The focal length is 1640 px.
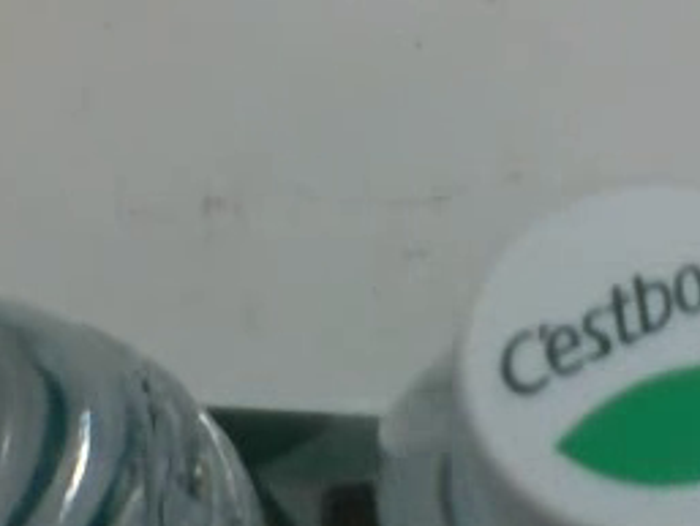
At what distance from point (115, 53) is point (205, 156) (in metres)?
0.04

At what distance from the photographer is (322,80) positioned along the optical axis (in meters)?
0.37

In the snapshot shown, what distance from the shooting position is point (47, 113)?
1.247 feet

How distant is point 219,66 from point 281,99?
1.8 cm

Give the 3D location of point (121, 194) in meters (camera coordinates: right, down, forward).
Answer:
(-0.051, -0.015, 0.368)

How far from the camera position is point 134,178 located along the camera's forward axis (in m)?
0.37

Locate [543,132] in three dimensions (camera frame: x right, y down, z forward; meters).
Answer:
(0.042, -0.028, 0.359)

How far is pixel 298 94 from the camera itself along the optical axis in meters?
0.37

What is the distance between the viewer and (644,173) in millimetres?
351

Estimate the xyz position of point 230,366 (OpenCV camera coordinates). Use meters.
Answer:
(-0.025, 0.022, 0.346)

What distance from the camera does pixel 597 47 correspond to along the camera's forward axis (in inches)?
14.45

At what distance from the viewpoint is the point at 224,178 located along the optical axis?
36.6 cm

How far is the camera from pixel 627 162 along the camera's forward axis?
13.92 inches

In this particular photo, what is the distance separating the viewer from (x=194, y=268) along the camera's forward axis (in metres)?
0.36
